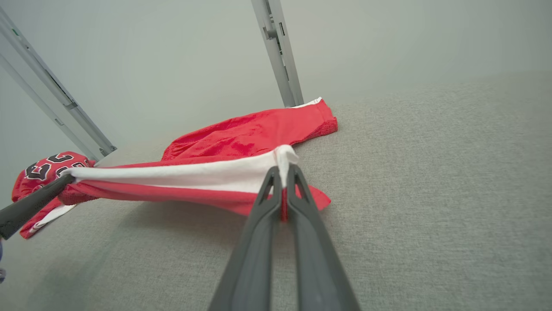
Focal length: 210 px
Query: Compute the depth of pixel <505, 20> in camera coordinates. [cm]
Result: About 47.6 centimeters.
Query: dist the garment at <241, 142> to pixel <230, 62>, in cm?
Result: About 50.5 centimeters.
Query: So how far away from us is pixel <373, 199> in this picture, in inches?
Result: About 8.1 inches.
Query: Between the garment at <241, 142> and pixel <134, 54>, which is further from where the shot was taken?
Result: Pixel <134, 54>.
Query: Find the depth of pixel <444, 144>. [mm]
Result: About 232 millimeters.
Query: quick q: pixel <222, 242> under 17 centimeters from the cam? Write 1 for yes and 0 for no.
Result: 0
